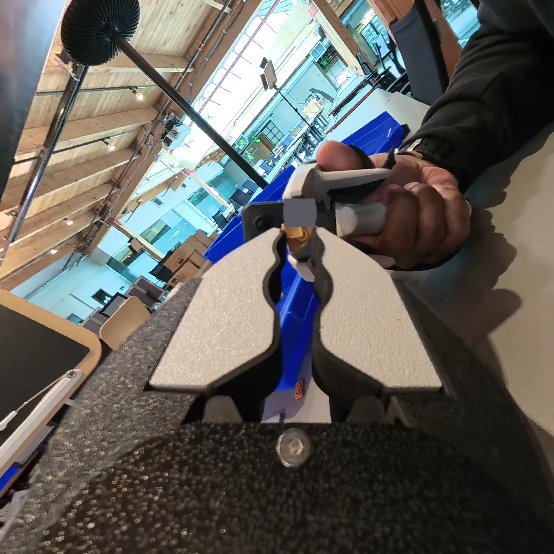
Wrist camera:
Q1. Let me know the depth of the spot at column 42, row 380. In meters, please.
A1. Somewhere near 0.477 m.

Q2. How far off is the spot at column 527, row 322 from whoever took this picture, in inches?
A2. Estimated at 6.2 in.

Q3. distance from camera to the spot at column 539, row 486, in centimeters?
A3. Somewhere near 4.8 cm.

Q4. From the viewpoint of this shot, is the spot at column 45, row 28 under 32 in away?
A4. no

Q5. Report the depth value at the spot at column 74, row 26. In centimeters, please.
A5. Estimated at 114.4 cm.

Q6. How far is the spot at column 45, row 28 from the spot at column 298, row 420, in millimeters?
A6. Close to 2542 mm.

